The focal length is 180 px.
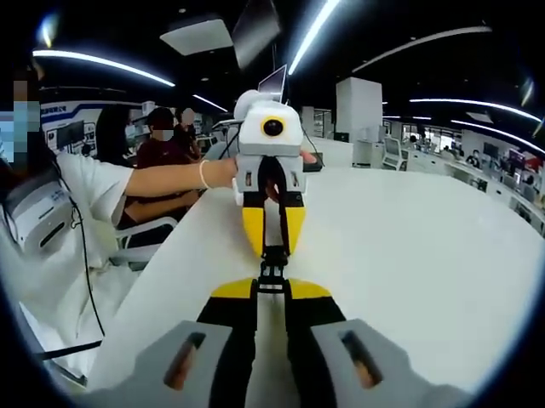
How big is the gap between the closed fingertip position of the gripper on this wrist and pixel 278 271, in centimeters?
2.0

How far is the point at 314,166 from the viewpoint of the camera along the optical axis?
52.8 cm

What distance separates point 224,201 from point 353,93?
16.793 ft

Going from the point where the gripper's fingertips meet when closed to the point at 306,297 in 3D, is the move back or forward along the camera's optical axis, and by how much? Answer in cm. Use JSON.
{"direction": "back", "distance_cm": 4.0}

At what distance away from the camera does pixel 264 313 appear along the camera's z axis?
0.114 metres

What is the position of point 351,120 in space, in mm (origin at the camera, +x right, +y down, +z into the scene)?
(2126, -2240, 4131)

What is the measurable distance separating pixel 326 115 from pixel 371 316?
618.7 centimetres

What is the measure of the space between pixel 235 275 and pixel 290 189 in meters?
0.107

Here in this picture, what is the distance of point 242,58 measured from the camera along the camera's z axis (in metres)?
0.805

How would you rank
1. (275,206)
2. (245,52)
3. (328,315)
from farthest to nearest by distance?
(245,52)
(275,206)
(328,315)

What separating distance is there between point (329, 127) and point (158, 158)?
5.485 metres

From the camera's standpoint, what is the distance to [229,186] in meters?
0.287

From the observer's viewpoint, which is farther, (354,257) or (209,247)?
(209,247)

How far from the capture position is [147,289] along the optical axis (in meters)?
0.121

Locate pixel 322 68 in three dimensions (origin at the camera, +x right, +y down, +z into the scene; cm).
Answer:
(133.9, -360.6, 366.1)

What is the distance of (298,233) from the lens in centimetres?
16.6

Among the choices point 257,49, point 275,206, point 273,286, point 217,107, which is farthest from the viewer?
point 217,107

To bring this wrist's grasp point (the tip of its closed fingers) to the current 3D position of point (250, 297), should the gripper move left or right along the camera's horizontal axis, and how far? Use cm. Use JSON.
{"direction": "left", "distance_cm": 2.2}

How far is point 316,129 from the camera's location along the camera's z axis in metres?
5.489

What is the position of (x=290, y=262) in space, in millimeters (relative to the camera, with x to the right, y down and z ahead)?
(18, 57, 168)

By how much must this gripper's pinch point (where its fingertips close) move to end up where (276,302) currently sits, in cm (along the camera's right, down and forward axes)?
(-0.8, 2.3, 0.1)

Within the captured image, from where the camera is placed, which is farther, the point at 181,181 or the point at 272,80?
the point at 272,80

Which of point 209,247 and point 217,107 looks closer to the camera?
point 209,247

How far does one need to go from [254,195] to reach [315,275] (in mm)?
100

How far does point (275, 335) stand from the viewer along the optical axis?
0.313 feet

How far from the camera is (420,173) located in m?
0.573

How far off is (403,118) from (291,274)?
6.399 meters
